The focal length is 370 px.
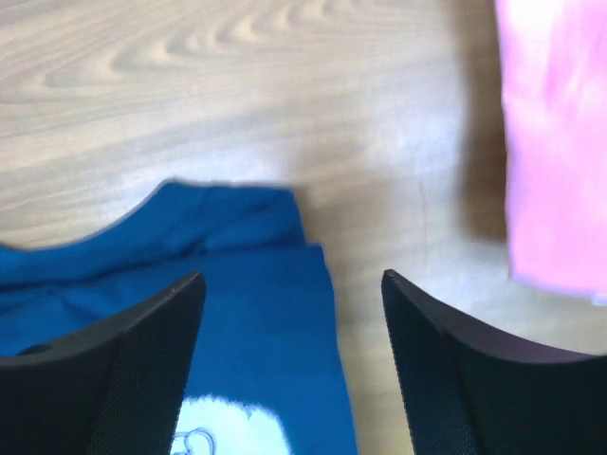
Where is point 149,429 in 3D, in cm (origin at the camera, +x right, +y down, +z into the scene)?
(-4.2, 5.4, 9.9)

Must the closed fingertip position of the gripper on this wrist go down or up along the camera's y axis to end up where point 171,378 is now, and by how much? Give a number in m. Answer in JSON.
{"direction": "down", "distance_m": 0.027}

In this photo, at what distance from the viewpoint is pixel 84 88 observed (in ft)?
0.72

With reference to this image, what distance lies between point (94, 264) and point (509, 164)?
0.25 meters

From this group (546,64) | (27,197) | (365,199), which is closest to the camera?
(546,64)

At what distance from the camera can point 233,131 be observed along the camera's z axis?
21.7 cm

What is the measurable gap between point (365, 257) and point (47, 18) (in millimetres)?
232

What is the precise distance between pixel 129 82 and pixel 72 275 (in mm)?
129

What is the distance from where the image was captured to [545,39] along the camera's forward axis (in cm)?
14.8

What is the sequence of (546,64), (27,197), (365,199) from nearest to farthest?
(546,64), (365,199), (27,197)

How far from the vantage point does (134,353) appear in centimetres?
9.1

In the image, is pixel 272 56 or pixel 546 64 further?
pixel 272 56

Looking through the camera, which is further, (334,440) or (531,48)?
(334,440)

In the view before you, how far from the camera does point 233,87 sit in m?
0.21

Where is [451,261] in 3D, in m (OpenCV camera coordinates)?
(0.086, 0.019, 0.220)

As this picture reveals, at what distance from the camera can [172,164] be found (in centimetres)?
22.4

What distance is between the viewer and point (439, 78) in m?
0.20

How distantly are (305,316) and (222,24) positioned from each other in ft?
0.55

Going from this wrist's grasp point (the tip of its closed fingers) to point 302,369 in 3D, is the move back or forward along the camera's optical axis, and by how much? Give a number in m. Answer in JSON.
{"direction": "forward", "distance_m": 0.049}

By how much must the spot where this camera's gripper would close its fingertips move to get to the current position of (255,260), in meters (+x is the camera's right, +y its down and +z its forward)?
(-0.021, -0.003, 0.050)

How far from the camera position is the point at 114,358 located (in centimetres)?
8.1

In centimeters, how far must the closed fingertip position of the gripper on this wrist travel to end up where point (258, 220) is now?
6.8

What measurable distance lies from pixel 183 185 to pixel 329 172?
3.50 inches

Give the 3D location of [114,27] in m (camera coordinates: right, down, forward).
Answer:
(-0.110, -0.116, 0.211)

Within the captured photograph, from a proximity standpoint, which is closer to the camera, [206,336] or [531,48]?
[531,48]

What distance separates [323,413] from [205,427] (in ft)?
0.25

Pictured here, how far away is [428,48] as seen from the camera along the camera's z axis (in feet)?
0.65
